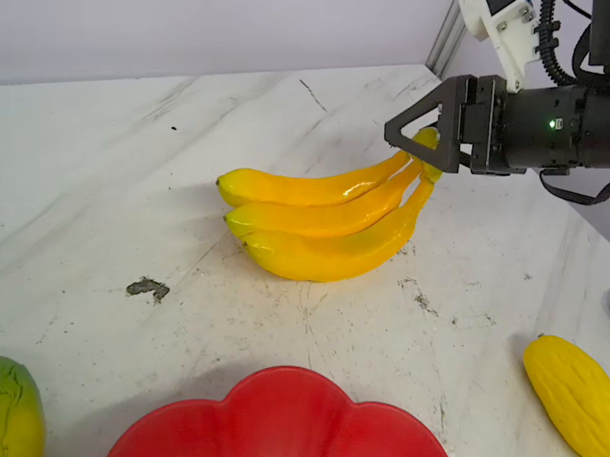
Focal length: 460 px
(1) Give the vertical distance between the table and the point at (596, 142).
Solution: 195mm
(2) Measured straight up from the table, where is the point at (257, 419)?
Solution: 35mm
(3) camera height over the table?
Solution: 318mm
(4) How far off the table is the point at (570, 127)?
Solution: 194mm
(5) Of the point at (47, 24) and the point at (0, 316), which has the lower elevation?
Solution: the point at (0, 316)
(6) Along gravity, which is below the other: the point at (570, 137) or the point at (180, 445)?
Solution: the point at (180, 445)
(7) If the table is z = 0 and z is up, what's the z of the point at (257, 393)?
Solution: 46mm
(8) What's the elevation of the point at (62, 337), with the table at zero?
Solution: 0mm
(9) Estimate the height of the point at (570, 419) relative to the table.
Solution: 28mm
